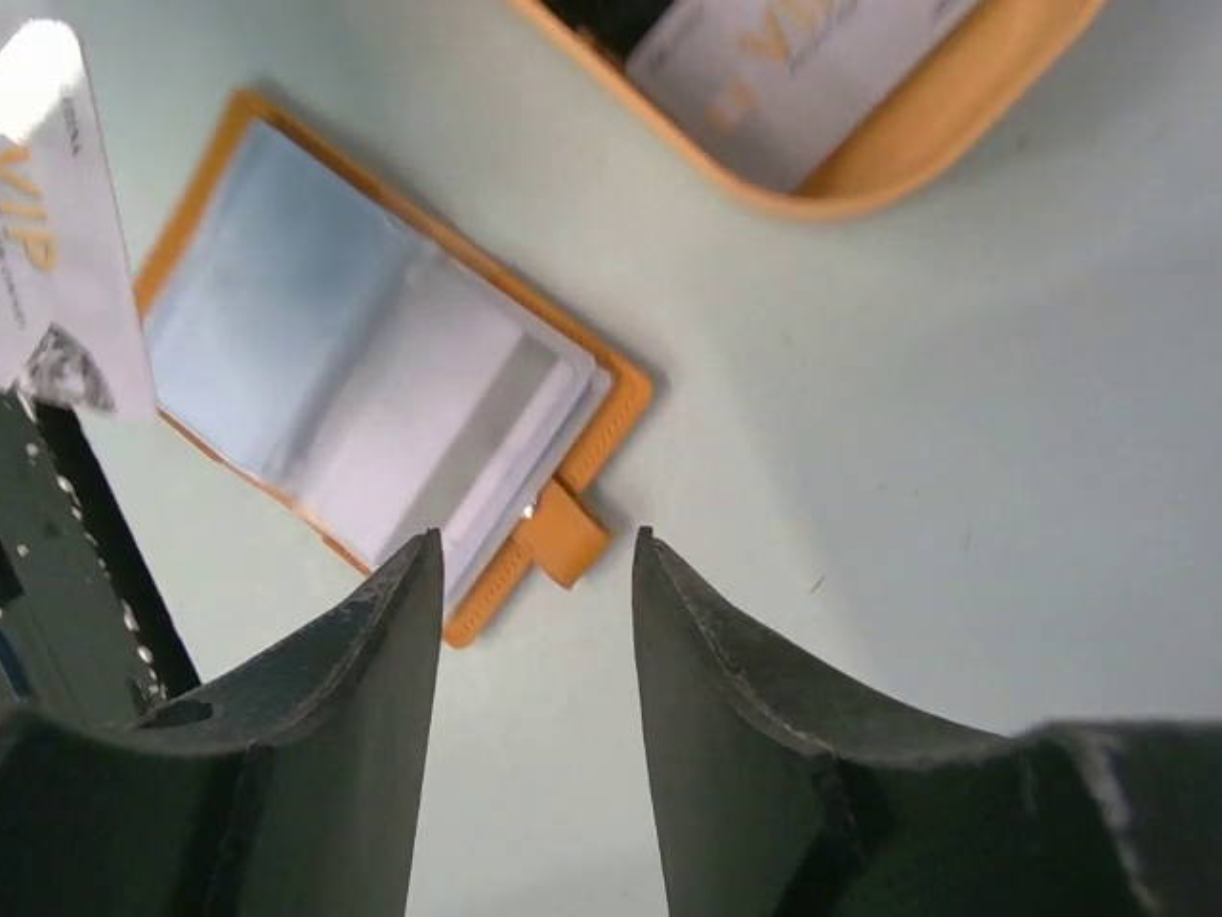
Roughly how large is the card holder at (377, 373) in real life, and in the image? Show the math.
True size ≈ 17.1 cm
Edge pixels: (166, 227), (602, 547)
Apparent size = sqrt((602 - 166)^2 + (547 - 227)^2) = 541 px
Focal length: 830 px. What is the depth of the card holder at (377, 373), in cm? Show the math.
Depth = focal length * true size / apparent size = 830 * 17.1 / 541 = 26.2 cm
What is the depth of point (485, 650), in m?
0.262
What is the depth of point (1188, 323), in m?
0.201
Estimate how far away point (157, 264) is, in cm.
26.3
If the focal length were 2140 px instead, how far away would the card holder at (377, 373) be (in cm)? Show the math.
Depth = focal length * true size / apparent size = 2140 * 17.1 / 541 = 67.6 cm
